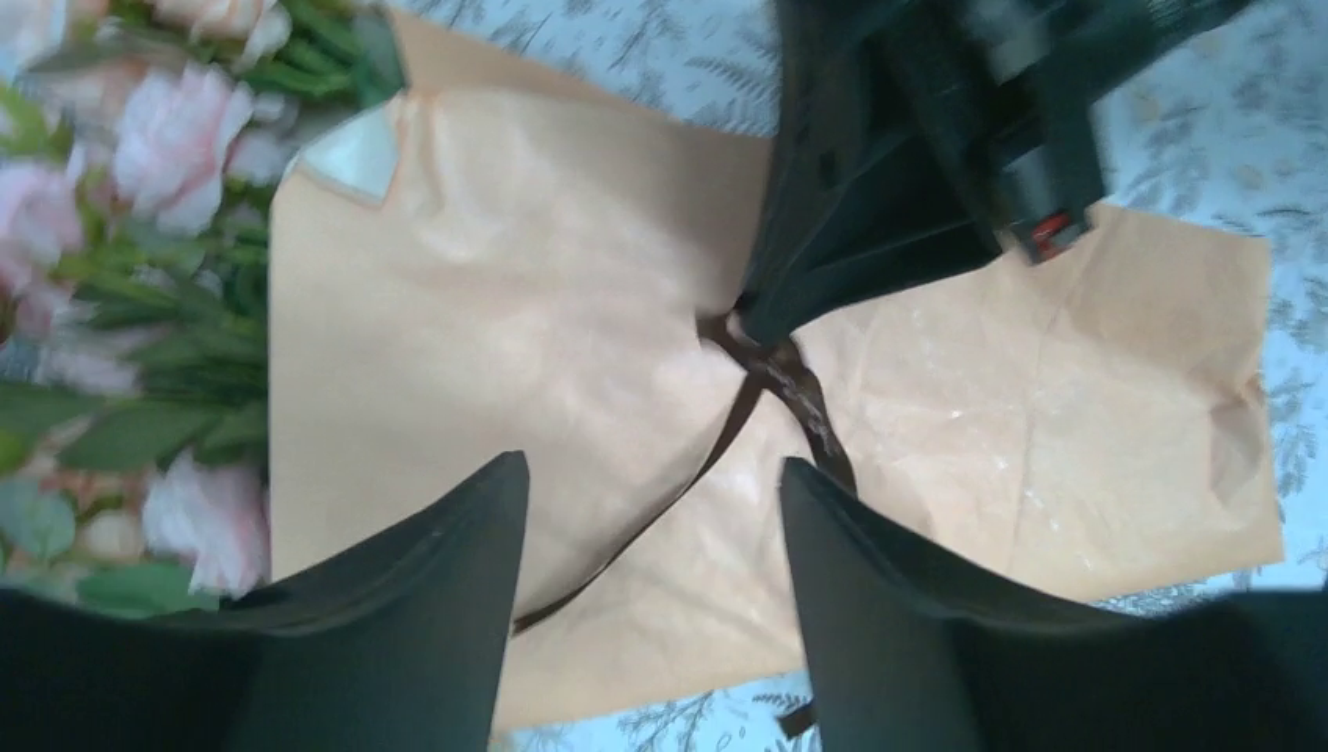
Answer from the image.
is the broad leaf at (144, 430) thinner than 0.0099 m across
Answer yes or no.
No.
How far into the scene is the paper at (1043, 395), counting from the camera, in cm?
The camera is 25.3 cm from the paper at (1043, 395).
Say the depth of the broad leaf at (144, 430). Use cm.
21.7 cm.
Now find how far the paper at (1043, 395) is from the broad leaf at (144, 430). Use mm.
315 mm or so.
